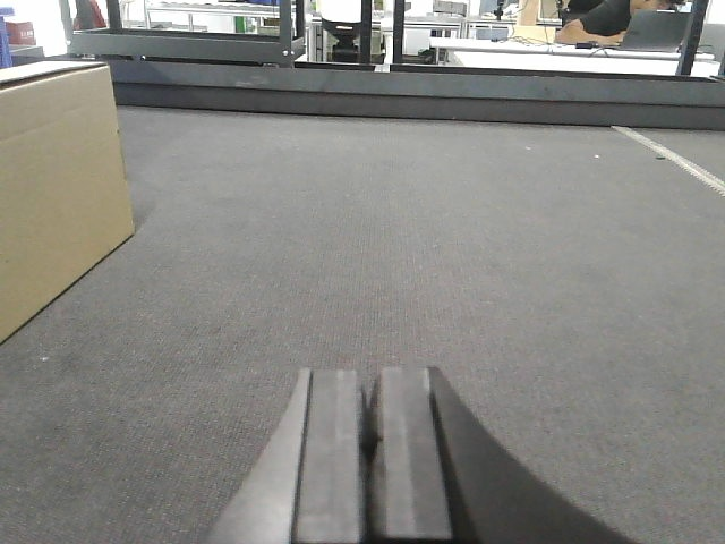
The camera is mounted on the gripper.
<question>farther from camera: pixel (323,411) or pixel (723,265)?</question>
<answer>Pixel (723,265), by depth.</answer>
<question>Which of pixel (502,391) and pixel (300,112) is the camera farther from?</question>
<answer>I'd go with pixel (300,112).</answer>
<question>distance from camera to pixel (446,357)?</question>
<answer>37.3cm, roughly.</answer>
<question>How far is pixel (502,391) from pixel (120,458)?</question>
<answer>Best guess: 21.8cm.</answer>
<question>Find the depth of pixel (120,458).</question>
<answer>29.0cm or so.</answer>
